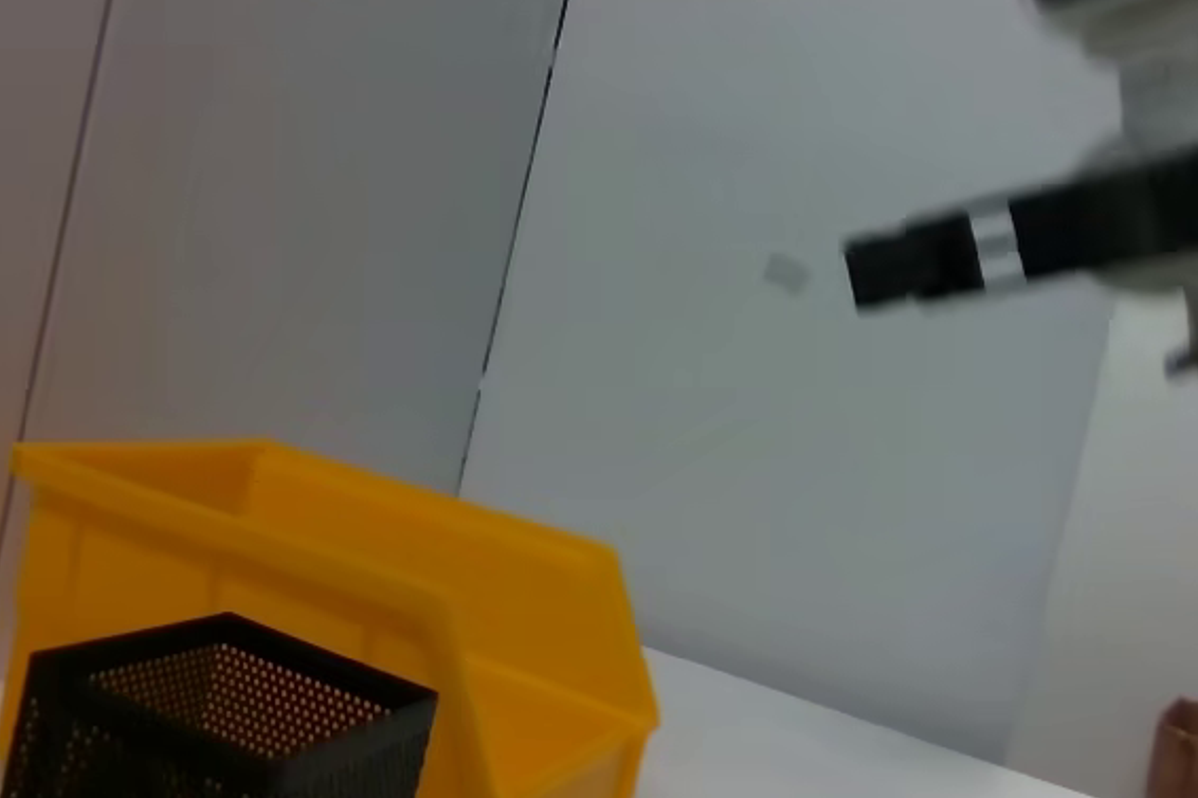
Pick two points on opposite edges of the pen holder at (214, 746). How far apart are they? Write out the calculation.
Real size ≈ 9.8 cm
Edges: (15, 737), (430, 737)
Size in pixels = 430 − 15 = 415 px
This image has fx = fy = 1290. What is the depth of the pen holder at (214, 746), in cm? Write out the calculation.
Distance from the camera = focal length × real size / size in pixels = 1290 × 9.8 / 415 = 30.5 cm
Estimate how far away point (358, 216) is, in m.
0.738
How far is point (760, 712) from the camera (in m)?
0.776
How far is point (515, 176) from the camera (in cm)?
91.1
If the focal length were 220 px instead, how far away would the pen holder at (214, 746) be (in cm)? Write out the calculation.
Distance from the camera = focal length × real size / size in pixels = 220 × 9.8 / 415 = 5.2 cm
